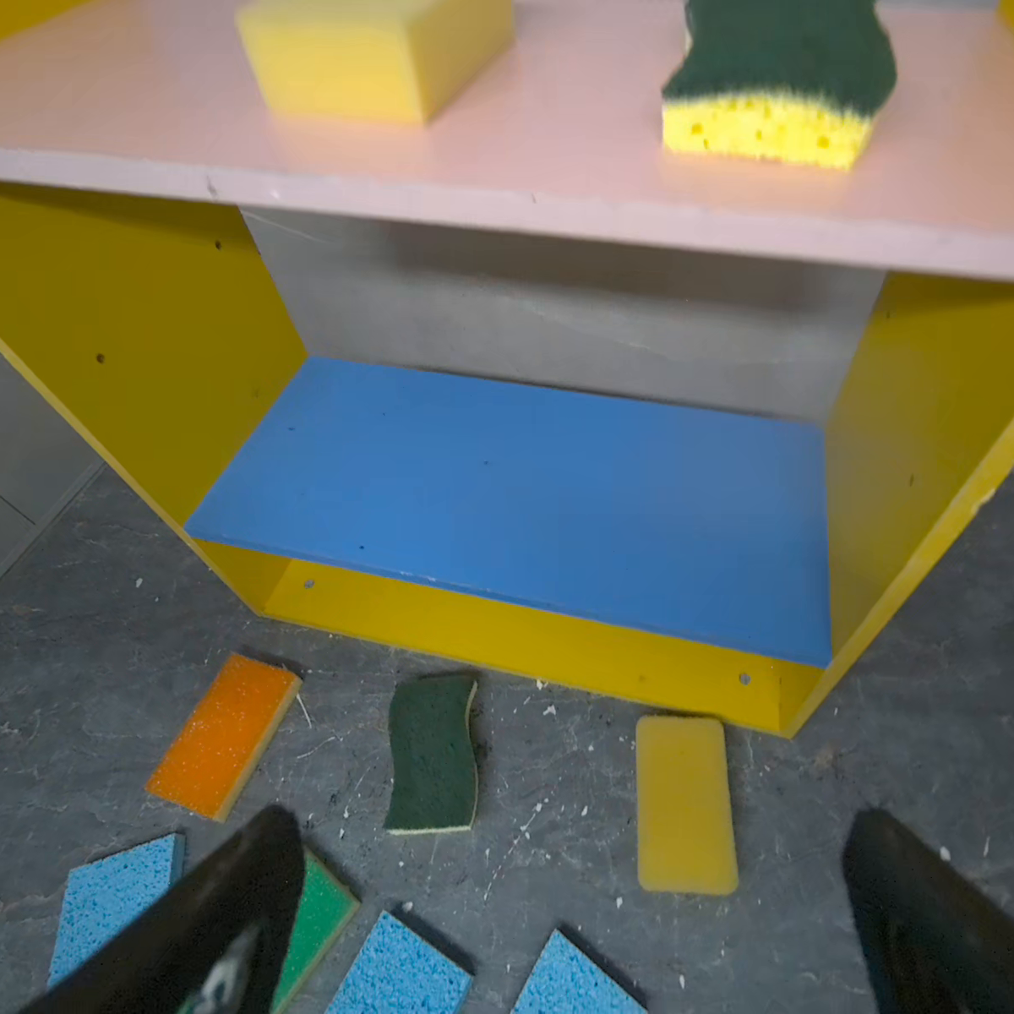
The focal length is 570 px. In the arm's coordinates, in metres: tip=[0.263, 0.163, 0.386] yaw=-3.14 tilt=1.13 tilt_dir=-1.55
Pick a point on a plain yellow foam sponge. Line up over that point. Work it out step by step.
Plain yellow foam sponge: at (345, 57)
Spot straight below the gripper: (603, 952)
Gap right in the picture ≈ -0.082 m
Gap up in the picture ≈ 0.209 m
Picture right, in the arm's axes = (cos(yaw), sin(yaw)) = (cos(-3.14), sin(-3.14)) = (-1.000, -0.002)
Picture up, in the arm's axes = (-sin(yaw), cos(yaw)) = (0.002, -1.000)
Move = gap right * picture right + gap up * picture up = -0.082 * (-1.000, -0.002) + 0.209 * (0.002, -1.000) = (0.082, -0.209) m
New position = tip + move = (0.263, 0.163) + (0.082, -0.209) = (0.345, -0.046) m
Distance to move = sqrt(0.082^2 + (-0.209)^2) = 0.225 m
Lined up before the move (within 0.02 m)? 0.225 >= 0.02, so no
